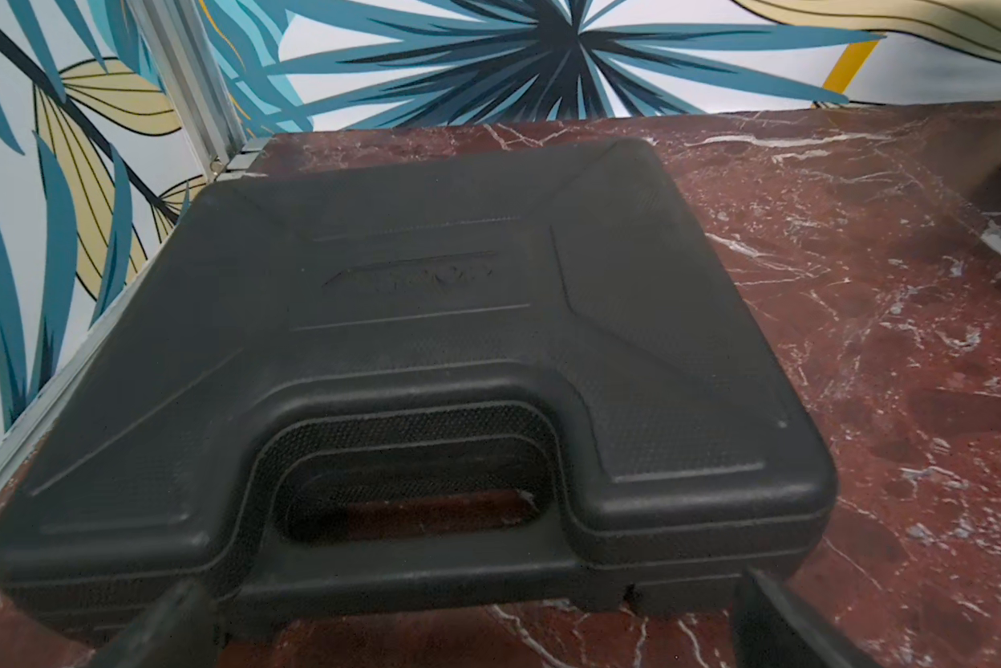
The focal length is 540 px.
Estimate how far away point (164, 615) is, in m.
0.08
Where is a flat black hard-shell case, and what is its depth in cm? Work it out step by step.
Pixel: (414, 330)
Endpoints: (65, 407), (782, 368)
Size in pixels = sqrt((782 - 65)**2 + (407 - 368)**2) = 718 px
Real size ~ 22.4 cm
Distance from the camera = focal length * real size / size in pixels = 540 * 22.4 / 718 = 16.8 cm
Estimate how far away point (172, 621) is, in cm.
8.4
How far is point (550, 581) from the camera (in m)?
0.15
